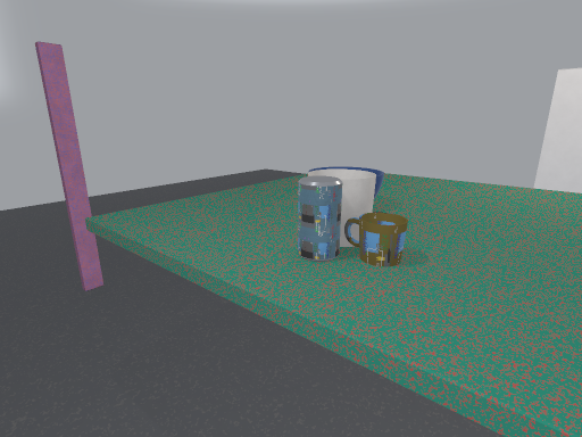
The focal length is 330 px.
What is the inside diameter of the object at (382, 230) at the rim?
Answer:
2.6 in
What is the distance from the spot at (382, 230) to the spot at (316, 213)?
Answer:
3.8 in
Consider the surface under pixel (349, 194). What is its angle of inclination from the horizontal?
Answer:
88 deg
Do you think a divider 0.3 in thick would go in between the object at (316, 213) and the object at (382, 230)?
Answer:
Yes
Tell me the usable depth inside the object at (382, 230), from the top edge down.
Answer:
2.4 in
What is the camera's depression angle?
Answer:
16 deg
